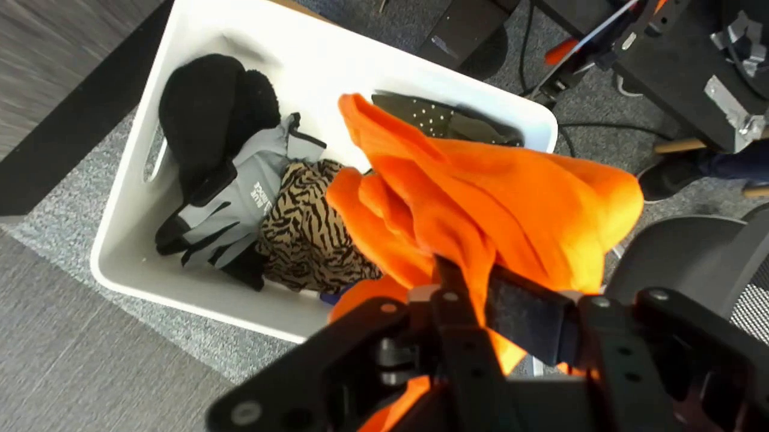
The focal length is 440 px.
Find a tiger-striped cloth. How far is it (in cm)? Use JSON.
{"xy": [309, 233], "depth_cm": 51.0}
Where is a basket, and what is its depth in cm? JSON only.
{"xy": [328, 51], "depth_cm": 45.8}
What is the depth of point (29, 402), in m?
1.147
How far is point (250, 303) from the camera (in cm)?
46.9
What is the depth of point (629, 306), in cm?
12.1
